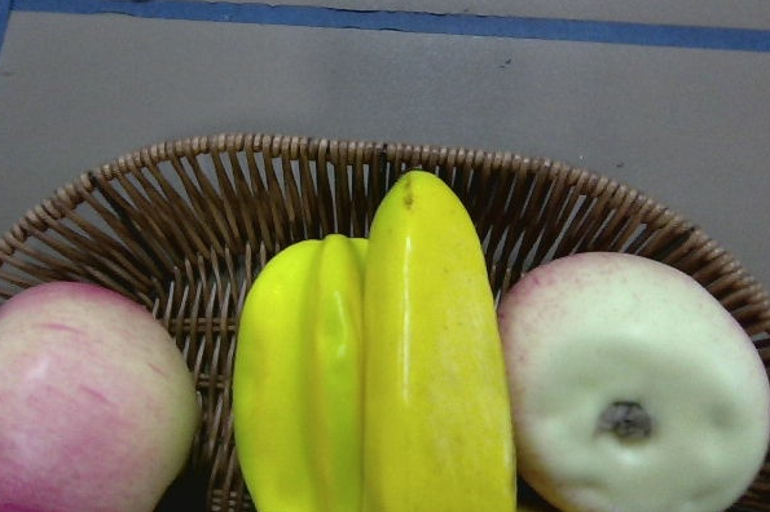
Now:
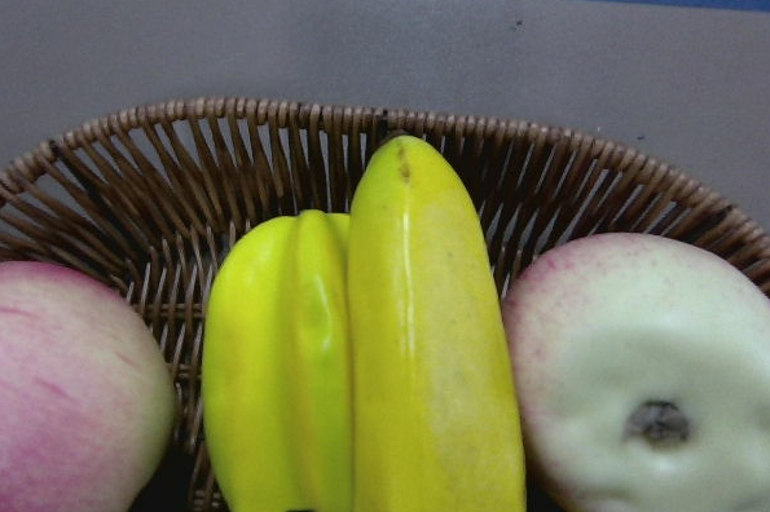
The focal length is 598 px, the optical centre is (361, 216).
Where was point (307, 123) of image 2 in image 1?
[316, 155]
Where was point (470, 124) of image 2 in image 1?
[460, 156]
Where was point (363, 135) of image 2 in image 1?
[365, 165]
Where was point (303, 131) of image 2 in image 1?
[312, 162]
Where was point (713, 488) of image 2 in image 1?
[671, 475]
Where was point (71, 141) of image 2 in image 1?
[107, 173]
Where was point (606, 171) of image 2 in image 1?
[583, 197]
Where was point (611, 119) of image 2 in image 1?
[592, 149]
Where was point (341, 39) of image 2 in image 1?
[346, 78]
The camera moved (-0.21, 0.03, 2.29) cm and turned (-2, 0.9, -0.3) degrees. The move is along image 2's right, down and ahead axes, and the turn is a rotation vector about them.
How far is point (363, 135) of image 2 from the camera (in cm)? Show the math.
In image 1: (365, 165)
Lens distortion: small
With the camera's turn undone = (365, 165) rotated by (2, -0.9, 0.3) degrees = (356, 144)
Parallax in y = 144 - 135 = 9 px, too small to triangulate
Depth ≈ 19.3 cm
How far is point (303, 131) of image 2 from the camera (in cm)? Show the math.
In image 1: (312, 162)
Lens distortion: small
With the camera's turn undone = (312, 162) rotated by (2, -0.9, 0.3) degrees = (303, 141)
Parallax in y = 141 - 131 = 10 px
Pixels from centre = 141 - 216 = -75 px
Depth = (focal length × move down - pixels from centre × move ahead) / parallax = (598 × 0.03 - (-75) × 2.29) / 10 = (17.94 - (-171.75)) / 10 = 189.69 / 10 = 19.0 cm
